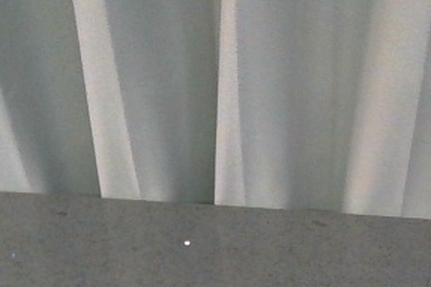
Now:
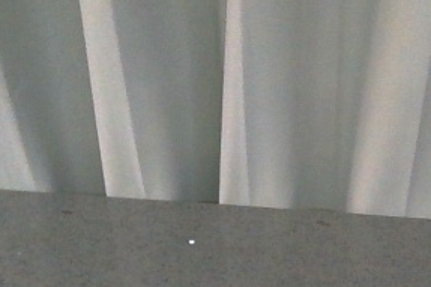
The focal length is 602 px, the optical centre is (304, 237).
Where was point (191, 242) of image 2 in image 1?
[186, 243]
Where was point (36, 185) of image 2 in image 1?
[31, 186]
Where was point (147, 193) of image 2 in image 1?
[143, 194]
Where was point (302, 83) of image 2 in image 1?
[297, 83]
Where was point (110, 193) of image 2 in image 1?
[105, 194]
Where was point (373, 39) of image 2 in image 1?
[368, 39]
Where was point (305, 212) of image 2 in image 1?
[301, 212]
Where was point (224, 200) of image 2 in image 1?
[220, 201]
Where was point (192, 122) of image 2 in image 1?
[188, 122]
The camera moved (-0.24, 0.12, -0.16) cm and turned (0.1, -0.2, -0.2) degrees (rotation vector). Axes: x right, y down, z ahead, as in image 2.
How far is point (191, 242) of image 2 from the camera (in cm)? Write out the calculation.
Same point in image 1: (186, 243)
Lens distortion: small
Without the rotation = (186, 243) rotated by (-0.1, 0.2, 0.2) degrees = (188, 244)
Disparity in x = 188 - 191 = -3 px, too small to triangulate
Estimated depth ≈ 62.3 cm
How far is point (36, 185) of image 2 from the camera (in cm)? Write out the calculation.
Same point in image 1: (31, 186)
Lens distortion: small
Without the rotation = (31, 186) rotated by (-0.1, 0.2, 0.2) degrees = (34, 186)
Disparity in x = 34 - 36 = -2 px, too small to triangulate
Estimated depth ≈ 69.1 cm
